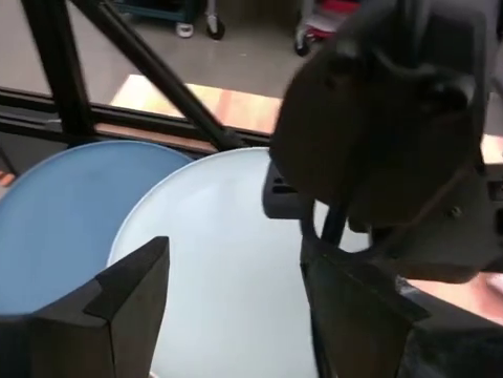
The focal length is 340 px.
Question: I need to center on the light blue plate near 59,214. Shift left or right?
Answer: left

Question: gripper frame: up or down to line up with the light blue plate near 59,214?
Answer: down

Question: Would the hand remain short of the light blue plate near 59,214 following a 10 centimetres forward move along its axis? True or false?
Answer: true

